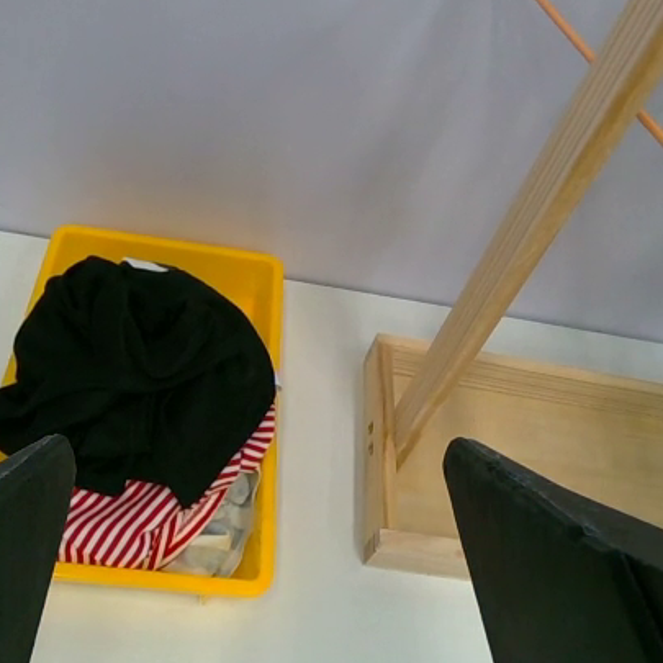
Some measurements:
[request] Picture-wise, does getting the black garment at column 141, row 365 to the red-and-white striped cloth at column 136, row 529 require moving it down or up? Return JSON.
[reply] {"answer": "down"}
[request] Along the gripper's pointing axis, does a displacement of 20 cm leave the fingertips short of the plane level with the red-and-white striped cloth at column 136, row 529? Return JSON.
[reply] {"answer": false}
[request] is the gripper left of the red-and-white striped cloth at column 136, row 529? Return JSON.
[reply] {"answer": false}
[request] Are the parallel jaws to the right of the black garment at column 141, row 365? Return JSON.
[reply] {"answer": true}
